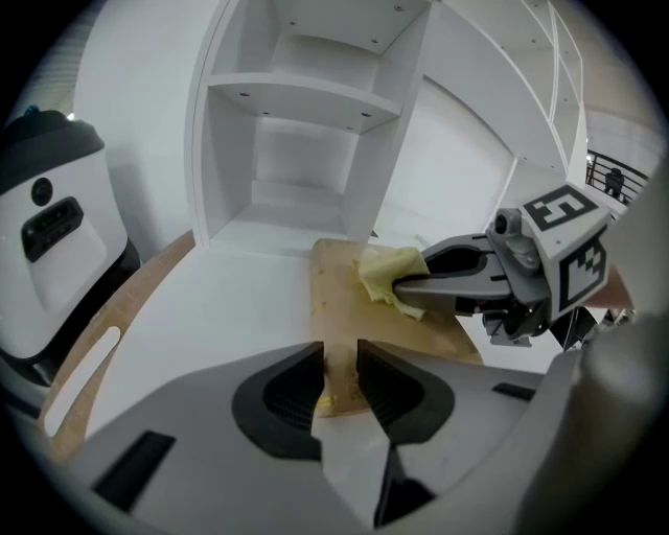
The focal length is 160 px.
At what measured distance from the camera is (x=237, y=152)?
24.5cm

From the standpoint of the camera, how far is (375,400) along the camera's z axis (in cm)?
7.5

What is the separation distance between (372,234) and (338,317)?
0.330 m

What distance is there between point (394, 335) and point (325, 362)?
0.206 feet

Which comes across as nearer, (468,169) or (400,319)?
(400,319)

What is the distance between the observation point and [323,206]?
0.448 m

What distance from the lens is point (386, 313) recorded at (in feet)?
0.471

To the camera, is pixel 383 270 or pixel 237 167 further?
pixel 237 167

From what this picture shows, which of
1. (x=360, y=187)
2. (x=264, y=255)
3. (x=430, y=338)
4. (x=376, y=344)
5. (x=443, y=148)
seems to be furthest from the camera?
(x=443, y=148)

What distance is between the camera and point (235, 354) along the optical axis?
0.122 m

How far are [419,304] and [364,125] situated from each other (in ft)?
1.089

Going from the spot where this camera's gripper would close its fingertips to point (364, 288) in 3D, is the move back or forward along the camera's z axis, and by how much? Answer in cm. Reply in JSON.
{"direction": "forward", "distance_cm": 5.4}

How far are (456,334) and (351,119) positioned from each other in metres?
0.366

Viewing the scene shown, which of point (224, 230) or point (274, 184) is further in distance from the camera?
point (274, 184)

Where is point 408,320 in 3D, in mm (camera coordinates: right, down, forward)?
(69, 52, 140)

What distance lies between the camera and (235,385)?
43 mm

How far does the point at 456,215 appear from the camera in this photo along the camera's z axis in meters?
0.541

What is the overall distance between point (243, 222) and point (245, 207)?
8.9cm

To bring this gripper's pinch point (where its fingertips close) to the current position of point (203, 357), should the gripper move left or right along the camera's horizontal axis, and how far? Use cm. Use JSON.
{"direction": "left", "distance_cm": 13.1}

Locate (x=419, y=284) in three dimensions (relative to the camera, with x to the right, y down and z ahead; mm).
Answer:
(77, 17, 135)

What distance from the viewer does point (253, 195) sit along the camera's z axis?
0.391 metres

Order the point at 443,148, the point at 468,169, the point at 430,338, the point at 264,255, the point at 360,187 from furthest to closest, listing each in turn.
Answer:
the point at 468,169
the point at 443,148
the point at 360,187
the point at 264,255
the point at 430,338

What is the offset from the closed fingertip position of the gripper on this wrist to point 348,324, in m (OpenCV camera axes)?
(0.003, -0.003, 0.020)

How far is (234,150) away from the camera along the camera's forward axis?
0.758 ft

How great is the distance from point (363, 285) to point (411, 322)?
6.2 cm

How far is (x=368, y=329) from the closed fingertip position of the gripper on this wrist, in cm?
2.7

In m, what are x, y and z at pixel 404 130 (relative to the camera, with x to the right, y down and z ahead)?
(0.092, -0.185, 0.165)
